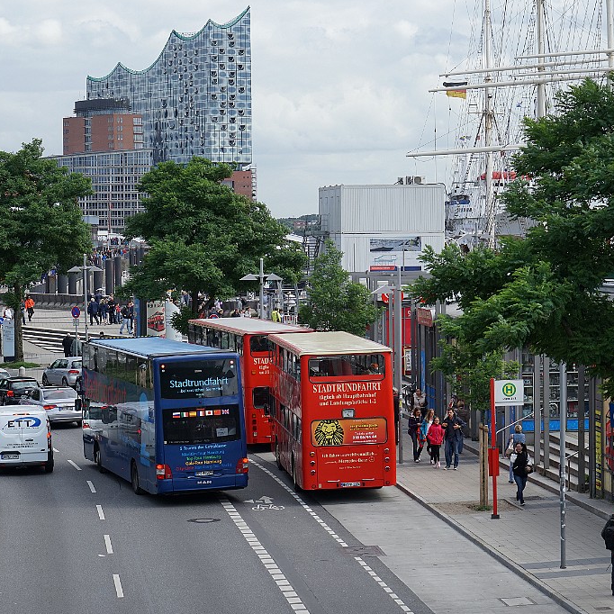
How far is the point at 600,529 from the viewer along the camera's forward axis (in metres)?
26.3

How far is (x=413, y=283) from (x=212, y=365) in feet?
40.3

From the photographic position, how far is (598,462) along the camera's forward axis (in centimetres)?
2893

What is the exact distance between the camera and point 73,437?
4483 centimetres

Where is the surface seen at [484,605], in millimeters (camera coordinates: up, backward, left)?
(-4835, -20296, -2880)

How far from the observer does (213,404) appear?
2947cm

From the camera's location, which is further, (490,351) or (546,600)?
(546,600)

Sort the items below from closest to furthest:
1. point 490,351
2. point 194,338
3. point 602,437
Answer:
1. point 490,351
2. point 602,437
3. point 194,338

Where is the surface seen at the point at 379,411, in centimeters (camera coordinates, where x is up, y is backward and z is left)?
(-250, -2973, -173)

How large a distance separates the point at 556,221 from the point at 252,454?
78.8 feet

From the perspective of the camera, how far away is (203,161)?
61.9 m

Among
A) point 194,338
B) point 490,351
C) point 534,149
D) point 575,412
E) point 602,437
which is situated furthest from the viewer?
point 194,338

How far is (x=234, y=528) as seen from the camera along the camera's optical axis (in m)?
27.0

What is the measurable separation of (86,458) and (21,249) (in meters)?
29.0

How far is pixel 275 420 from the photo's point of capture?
115ft

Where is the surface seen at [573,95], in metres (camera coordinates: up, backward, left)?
(3.02, -17.86, -3.82)

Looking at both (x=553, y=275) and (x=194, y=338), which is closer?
(x=553, y=275)

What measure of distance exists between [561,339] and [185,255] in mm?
42622

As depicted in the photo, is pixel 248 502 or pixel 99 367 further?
pixel 99 367

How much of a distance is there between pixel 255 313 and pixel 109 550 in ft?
155

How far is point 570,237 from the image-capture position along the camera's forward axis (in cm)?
1657

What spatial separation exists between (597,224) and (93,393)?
23.5 m

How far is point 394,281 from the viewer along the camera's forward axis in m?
53.3
